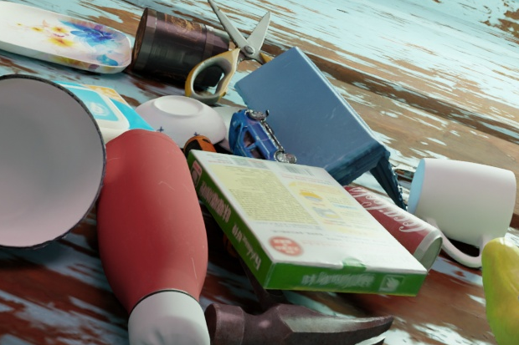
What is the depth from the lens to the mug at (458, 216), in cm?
75.8
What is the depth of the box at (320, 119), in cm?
81.8
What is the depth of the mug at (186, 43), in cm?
99.0
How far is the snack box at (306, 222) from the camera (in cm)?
59.0
